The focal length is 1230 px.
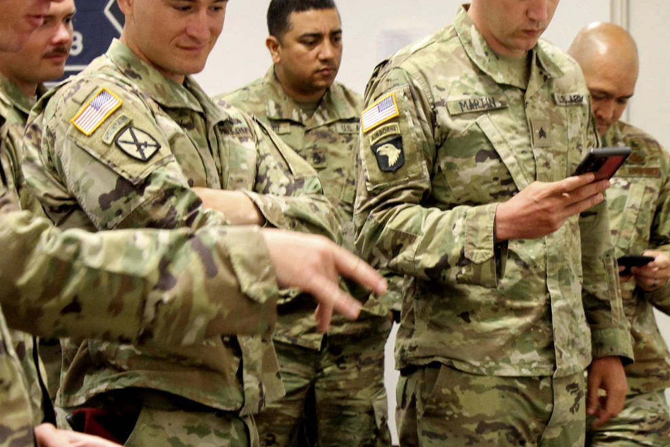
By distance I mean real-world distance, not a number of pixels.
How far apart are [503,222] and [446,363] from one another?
31cm

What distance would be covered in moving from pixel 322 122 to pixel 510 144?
1662mm

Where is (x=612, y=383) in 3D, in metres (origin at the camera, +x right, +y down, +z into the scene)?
(0.58, 0.33, 2.52)

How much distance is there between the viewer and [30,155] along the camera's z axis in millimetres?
2086

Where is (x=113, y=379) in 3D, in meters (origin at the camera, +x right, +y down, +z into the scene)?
(-0.35, 0.25, 1.95)

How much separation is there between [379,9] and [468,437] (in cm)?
351

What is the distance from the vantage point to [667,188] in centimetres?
323

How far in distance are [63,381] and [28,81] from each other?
2.45 feet

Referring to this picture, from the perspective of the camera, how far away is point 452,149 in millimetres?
2359

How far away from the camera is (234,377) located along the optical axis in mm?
1980

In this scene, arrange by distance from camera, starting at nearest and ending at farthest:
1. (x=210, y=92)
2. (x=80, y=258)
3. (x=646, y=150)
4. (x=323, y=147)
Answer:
(x=80, y=258) < (x=646, y=150) < (x=323, y=147) < (x=210, y=92)

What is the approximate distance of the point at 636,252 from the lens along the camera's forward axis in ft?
10.4

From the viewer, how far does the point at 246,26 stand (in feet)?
18.6

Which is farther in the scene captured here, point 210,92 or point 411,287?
point 210,92

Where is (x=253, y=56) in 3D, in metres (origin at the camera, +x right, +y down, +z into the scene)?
(-0.37, -0.75, 5.68)

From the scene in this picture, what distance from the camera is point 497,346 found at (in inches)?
89.5

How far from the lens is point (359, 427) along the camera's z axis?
3.57 meters

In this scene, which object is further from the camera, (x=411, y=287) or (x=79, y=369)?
(x=411, y=287)

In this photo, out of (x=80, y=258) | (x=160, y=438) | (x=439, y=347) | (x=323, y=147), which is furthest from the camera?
(x=323, y=147)

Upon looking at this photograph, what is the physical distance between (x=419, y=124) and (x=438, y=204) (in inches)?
6.5

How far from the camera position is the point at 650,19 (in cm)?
540

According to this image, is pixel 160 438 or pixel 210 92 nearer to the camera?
pixel 160 438

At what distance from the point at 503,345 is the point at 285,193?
0.50m
